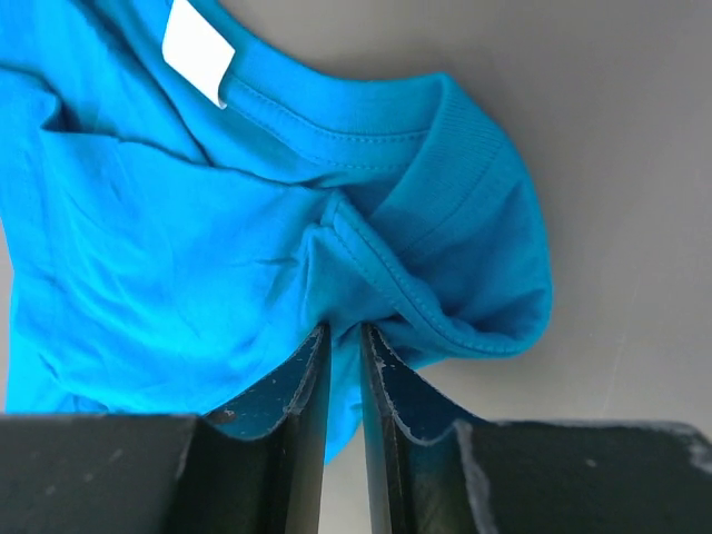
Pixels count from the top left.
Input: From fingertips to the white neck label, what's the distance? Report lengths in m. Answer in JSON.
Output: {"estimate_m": 0.10}
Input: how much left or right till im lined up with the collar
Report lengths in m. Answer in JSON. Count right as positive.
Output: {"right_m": 0.03}
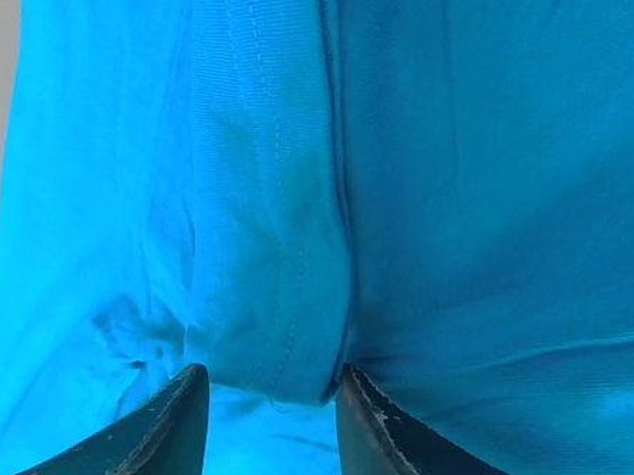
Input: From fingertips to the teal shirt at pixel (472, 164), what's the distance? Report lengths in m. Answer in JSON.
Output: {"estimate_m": 0.07}
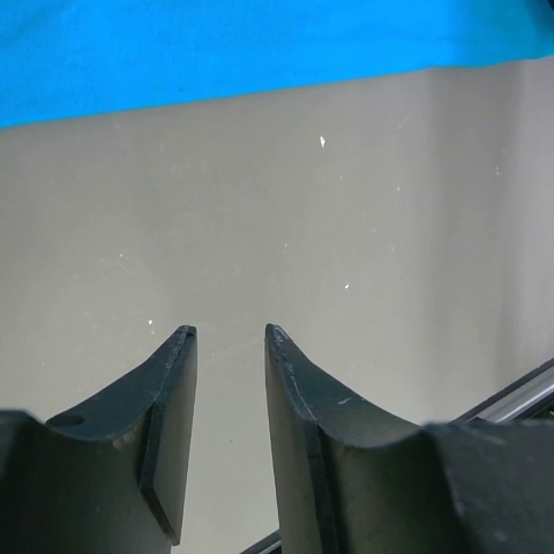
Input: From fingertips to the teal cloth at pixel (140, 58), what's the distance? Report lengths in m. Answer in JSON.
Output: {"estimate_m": 0.15}
